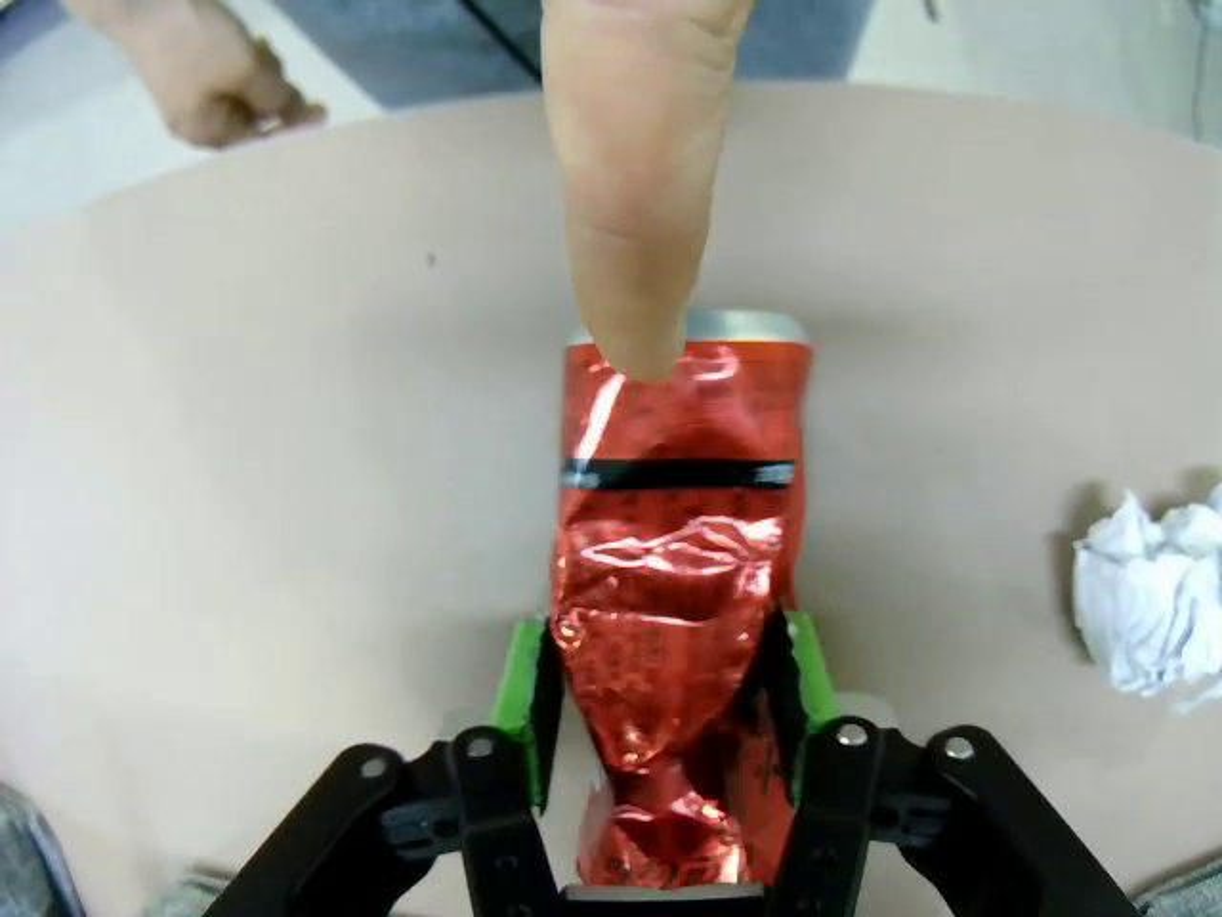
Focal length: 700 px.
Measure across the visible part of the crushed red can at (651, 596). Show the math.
Actual span ~ 5.0 cm
Opposite edges: (552, 592), (790, 603)
Apparent span = sqrt((790 - 552)**2 + (603 - 592)**2) = 238 px
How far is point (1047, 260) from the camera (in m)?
0.15
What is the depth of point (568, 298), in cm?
16.9
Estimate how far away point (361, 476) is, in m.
0.18
